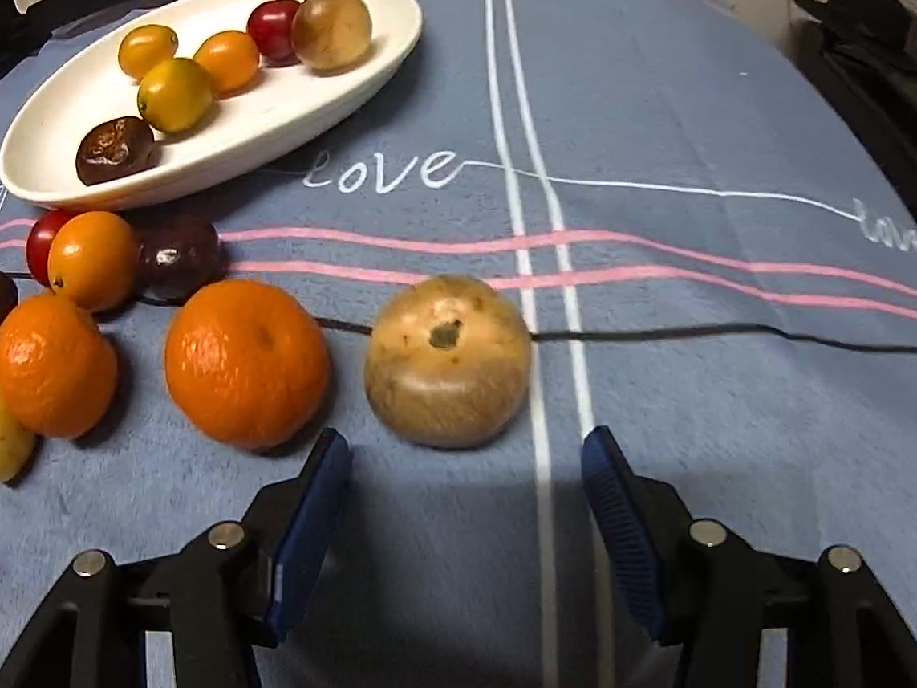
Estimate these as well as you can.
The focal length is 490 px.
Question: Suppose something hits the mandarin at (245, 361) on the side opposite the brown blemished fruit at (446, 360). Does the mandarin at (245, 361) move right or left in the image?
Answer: Right.

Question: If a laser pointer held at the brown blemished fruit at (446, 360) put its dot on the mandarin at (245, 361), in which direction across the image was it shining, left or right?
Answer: Left.

